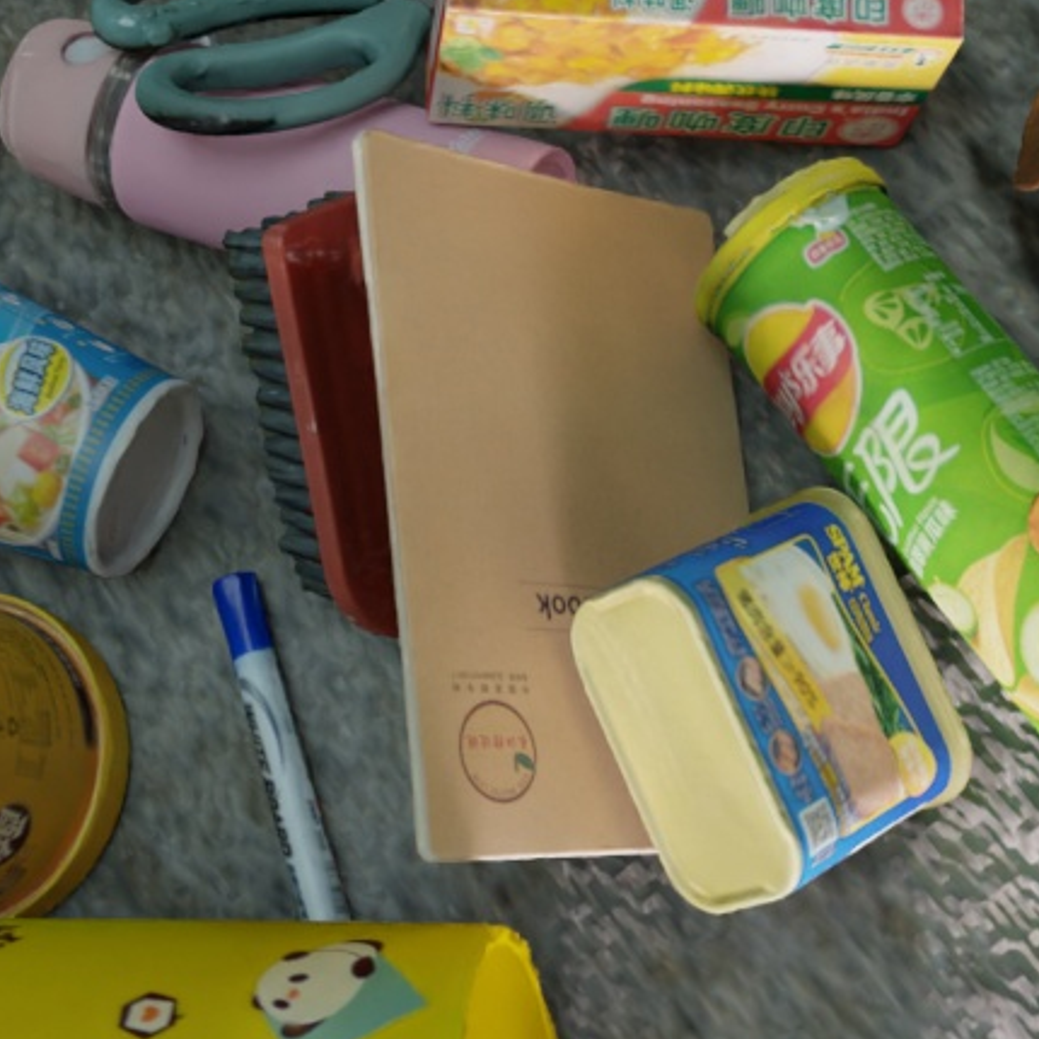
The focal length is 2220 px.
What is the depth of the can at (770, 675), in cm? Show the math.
Edges: (687, 551), (834, 867)
Real size: about 10.0 cm
Apparent size = sqrt((834 - 687)^2 + (867 - 551)^2) = 349 px
Depth = focal length * real size / apparent size = 2220 * 10.0 / 349 = 63.6 cm
